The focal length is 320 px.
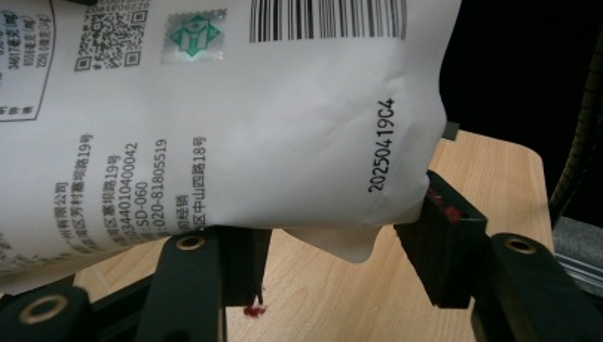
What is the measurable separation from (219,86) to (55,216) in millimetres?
39

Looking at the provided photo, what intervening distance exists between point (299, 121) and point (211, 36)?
0.083 ft

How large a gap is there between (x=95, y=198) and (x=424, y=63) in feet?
0.222

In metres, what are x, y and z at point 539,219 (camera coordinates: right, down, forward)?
(0.185, 0.037, 0.247)

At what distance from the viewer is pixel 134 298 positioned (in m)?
0.065

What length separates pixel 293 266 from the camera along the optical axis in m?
0.201

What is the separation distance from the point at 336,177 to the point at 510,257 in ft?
0.120

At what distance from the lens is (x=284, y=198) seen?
61 mm

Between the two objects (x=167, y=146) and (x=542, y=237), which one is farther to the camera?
(x=542, y=237)

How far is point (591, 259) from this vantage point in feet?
3.371

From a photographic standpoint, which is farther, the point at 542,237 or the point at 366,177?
the point at 542,237

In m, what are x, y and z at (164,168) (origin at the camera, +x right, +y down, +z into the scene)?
(-0.026, 0.000, 0.061)

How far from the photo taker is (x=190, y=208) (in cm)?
6.2

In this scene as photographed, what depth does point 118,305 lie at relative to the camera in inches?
2.52

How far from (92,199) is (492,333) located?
83 millimetres

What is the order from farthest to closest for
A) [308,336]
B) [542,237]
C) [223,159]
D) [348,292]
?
[542,237], [348,292], [308,336], [223,159]

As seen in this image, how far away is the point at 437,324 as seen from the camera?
0.173 metres

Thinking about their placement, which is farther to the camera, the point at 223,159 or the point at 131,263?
the point at 131,263

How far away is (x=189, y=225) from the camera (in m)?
0.063

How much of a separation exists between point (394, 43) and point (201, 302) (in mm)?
56

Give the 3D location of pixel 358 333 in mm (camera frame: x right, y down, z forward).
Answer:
(30, 85, 167)

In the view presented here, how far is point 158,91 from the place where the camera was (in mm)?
64

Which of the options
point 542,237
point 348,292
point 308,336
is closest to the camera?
point 308,336
